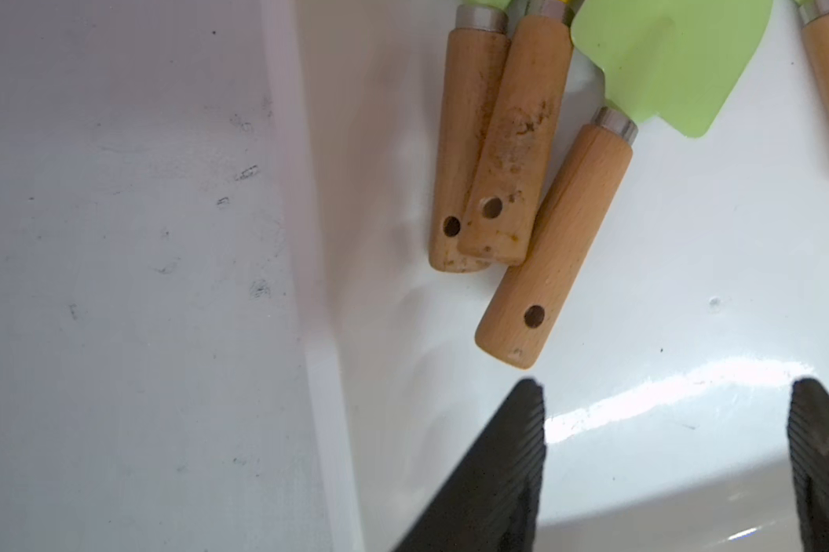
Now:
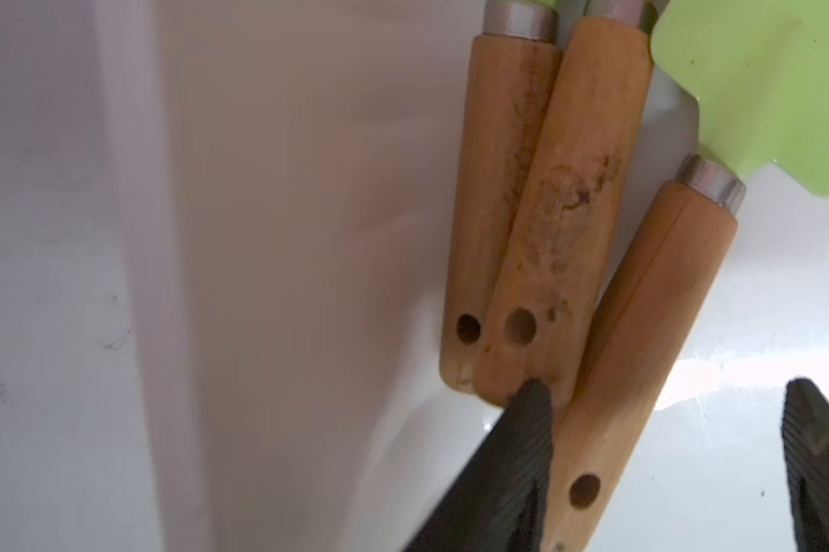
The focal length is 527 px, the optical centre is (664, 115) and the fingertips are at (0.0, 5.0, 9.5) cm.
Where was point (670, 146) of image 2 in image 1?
[586, 105]
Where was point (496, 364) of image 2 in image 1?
[476, 230]
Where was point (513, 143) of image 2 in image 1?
[479, 98]
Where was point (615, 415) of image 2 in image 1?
[553, 269]
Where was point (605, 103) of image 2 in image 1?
[542, 69]
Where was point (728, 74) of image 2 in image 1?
[624, 53]
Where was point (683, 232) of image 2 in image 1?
[595, 155]
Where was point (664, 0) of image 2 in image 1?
[578, 5]
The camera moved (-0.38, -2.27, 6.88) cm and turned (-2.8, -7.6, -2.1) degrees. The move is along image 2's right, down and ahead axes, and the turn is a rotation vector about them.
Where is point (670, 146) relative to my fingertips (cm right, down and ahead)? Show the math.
Match in image 1: (586, 105)
Lens distortion: small
Corrected for the turn = (586, 105) rotated by (2.8, 7.6, 2.1) degrees = (657, 78)
Parallax in y = 78 − 146 = -68 px
Pixels from centre = 78 − 115 = -37 px
Depth = (focal length × move down − pixels from centre × move ahead) ÷ parallax = (527 × (-2.27) − (-37) × 6.88) ÷ (-68) = (-1196.29 − (-254.56)) ÷ (-68) = -941.73 ÷ (-68) = 13.8 cm
Right of the camera = (x − centre x) × depth ÷ focal length = (670 − 664) × 13.8 ÷ 527 = 0.2 cm
Down from the camera = (y − centre y) × depth ÷ focal length = (146 − 115) × 13.8 ÷ 527 = 0.8 cm
From the fingertips = (right, down, depth) − fingertips = (0.2, 0.8, 13.8) − (0.0, 5.0, 9.5) = (0.2, -4.2, 4.3) cm
Is that point where the fingertips would close? no
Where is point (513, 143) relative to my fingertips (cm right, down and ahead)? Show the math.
Match in image 1: (479, 98)
Lens distortion: small
Corrected for the turn = (479, 98) rotated by (2.8, 7.6, 2.1) degrees = (555, 68)
Parallax in y = 68 − 143 = -75 px
Pixels from centre = 68 − 115 = -47 px
Depth = (focal length × move down − pixels from centre × move ahead) ÷ parallax = (527 × (-2.27) − (-47) × 6.88) ÷ (-75) = (-1196.29 − (-323.36)) ÷ (-75) = -872.93 ÷ (-75) = 11.6 cm
Right of the camera = (x − centre x) × depth ÷ focal length = (513 − 664) × 11.6 ÷ 527 = -3.3 cm
Down from the camera = (y − centre y) × depth ÷ focal length = (143 − 115) × 11.6 ÷ 527 = 0.6 cm
From the fingertips = (right, down, depth) − fingertips = (-3.3, 0.6, 11.6) − (0.0, 5.0, 9.5) = (-3.3, -4.4, 2.1) cm
Is that point where the fingertips would close? no
